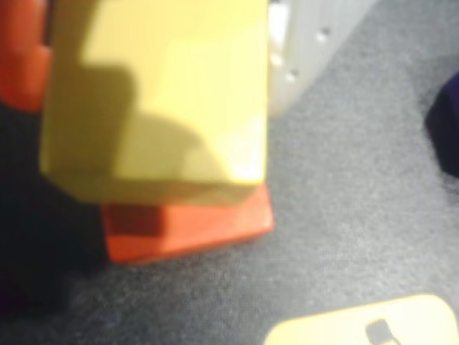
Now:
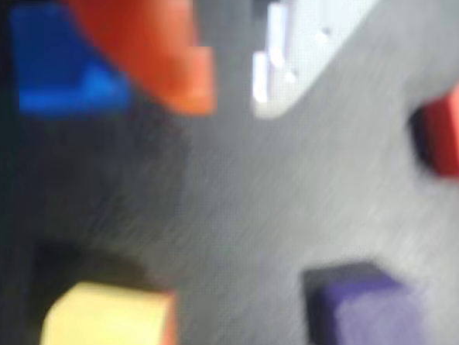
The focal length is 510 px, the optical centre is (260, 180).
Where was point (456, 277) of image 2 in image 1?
out of view
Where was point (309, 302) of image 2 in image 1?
out of view
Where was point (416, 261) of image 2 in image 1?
out of view
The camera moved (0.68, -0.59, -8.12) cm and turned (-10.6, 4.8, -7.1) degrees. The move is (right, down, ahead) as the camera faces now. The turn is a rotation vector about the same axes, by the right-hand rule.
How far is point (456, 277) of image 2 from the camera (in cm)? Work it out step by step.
In image 1: out of view, so can't triangulate
Depth ≈ 12.9 cm
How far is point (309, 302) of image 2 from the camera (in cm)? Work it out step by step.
In image 1: out of view, so can't triangulate
Depth ≈ 12.5 cm
